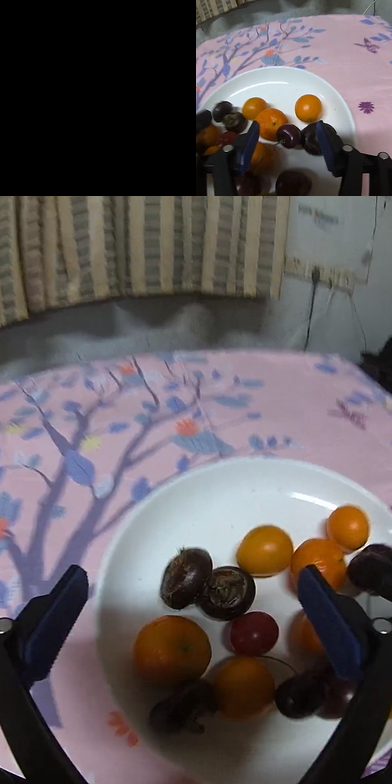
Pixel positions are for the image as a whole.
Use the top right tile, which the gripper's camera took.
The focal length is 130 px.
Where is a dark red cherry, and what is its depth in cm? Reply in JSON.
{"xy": [289, 135], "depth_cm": 12.9}
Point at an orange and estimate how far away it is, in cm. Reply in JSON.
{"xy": [272, 123], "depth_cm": 15.1}
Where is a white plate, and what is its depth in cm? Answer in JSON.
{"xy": [279, 78], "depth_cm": 22.9}
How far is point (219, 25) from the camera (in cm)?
90.8
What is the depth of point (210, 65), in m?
0.357
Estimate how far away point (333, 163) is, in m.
0.068
